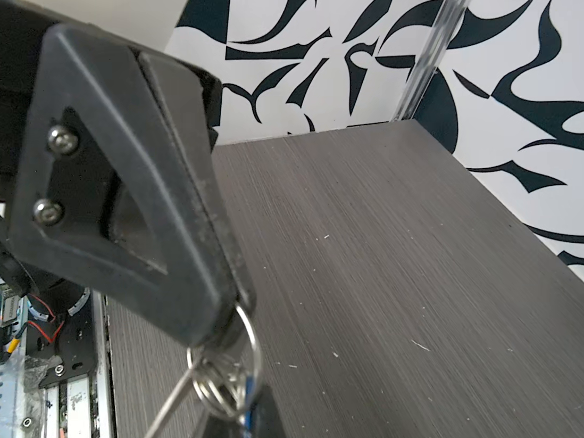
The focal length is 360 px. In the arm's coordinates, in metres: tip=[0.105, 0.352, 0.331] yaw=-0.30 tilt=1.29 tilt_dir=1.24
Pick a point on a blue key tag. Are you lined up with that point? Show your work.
Blue key tag: at (245, 409)
Spot straight below the gripper: (237, 402)
Offset right in the image ≈ 0.001 m
Offset up in the image ≈ -0.007 m
Image right, in the arm's axes = (cos(yaw), sin(yaw)) = (cos(-0.30), sin(-0.30)) = (0.955, -0.296)
Image up, in the arm's axes = (-sin(yaw), cos(yaw)) = (0.296, 0.955)
Move = offset right × image right + offset up × image up = 0.001 × (0.955, -0.296) + (-0.007) × (0.296, 0.955) = (-0.001, -0.007) m
Goal = tip + move = (0.105, 0.352) + (-0.001, -0.007) = (0.104, 0.345) m
Length of the move = √((-0.001)² + (-0.007)²) = 0.007 m
Lined up (within 0.02 m)? 0.007 < 0.02, so yes
